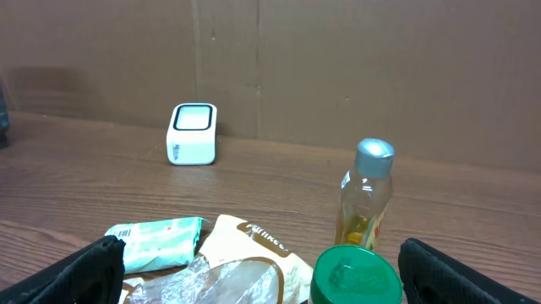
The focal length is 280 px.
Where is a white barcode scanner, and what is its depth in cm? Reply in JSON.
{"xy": [193, 133], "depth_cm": 51.1}
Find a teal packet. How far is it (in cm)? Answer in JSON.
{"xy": [156, 242], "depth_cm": 31.0}
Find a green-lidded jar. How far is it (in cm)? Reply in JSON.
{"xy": [355, 274], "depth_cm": 20.8}
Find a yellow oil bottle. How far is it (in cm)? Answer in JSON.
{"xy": [367, 198], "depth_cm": 23.8}
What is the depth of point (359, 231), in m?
0.25
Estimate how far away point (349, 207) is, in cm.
24.7
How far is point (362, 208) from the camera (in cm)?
24.0
